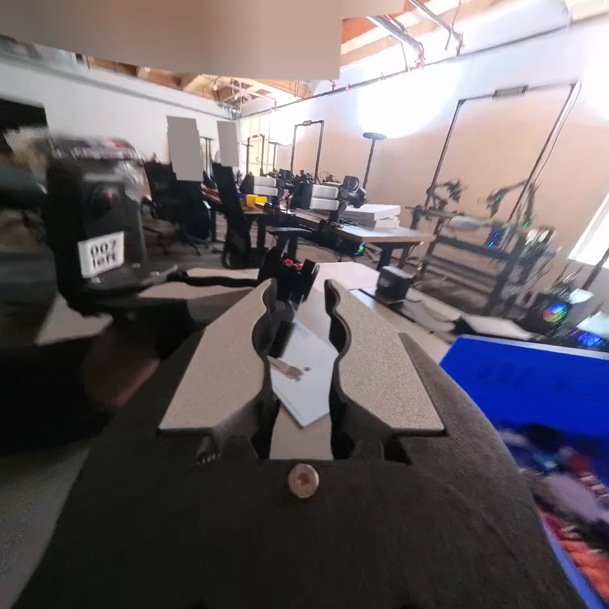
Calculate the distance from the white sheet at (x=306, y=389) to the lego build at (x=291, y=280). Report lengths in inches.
7 inches

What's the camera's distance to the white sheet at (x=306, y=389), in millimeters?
317 millimeters

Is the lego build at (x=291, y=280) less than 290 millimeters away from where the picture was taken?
yes

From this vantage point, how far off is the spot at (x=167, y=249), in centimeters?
324 centimeters

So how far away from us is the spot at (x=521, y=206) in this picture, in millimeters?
2378 millimeters

